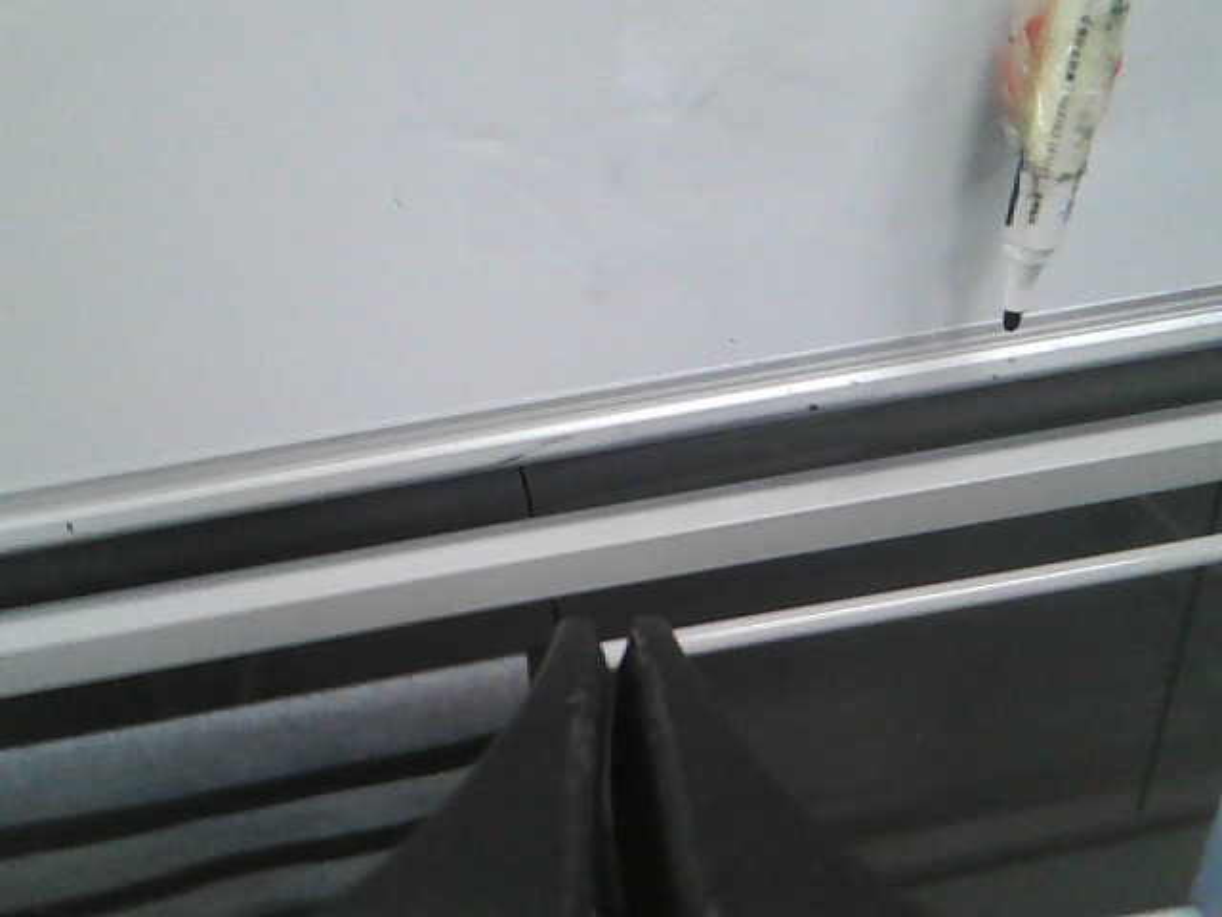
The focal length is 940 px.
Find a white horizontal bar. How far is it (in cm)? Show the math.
Position in the image: (184, 621)
Opposite edges: (603, 509), (616, 583)
Apparent size = sqrt((616 - 603)**2 + (583 - 509)**2) = 75 px
Actual size ~ 2.5 cm
Depth = focal length * actual size / apparent size = 940 * 2.5 / 75 = 31.3 cm
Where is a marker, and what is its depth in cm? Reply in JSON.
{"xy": [1066, 42], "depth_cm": 22.0}
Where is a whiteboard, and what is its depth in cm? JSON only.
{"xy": [298, 220], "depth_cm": 24.1}
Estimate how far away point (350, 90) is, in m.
0.225
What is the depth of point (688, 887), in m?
0.063
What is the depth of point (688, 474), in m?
0.305
